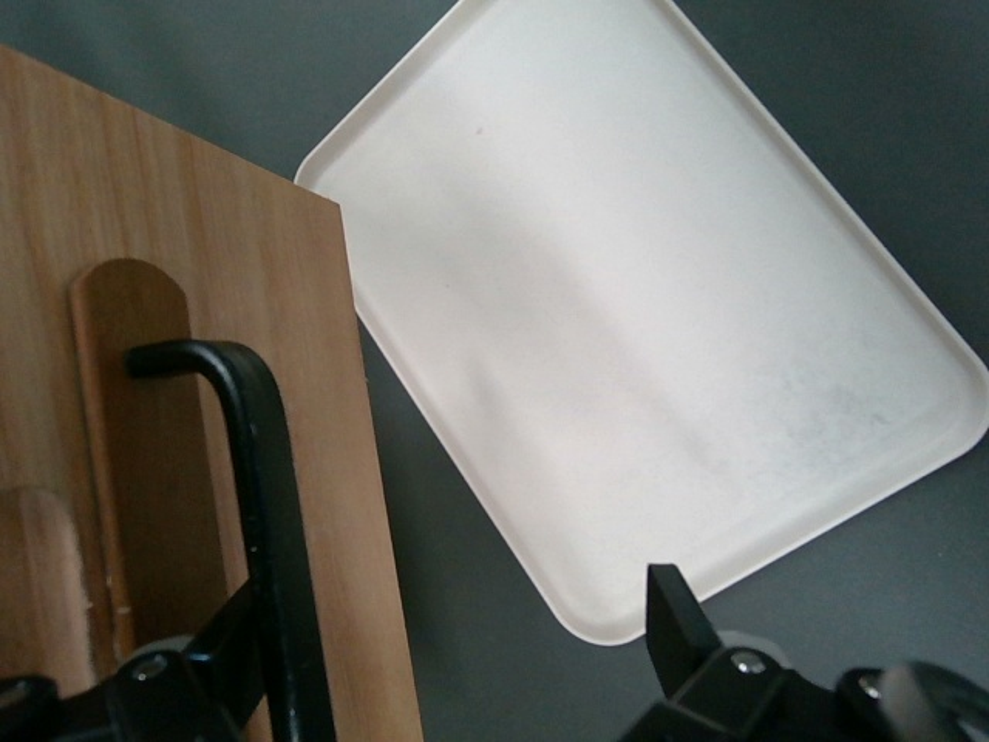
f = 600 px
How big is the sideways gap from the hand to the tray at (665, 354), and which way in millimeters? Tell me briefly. That's 104 mm to the right.
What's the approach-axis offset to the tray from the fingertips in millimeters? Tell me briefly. About 203 mm.
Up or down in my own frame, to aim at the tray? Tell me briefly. Up, toward the tray.
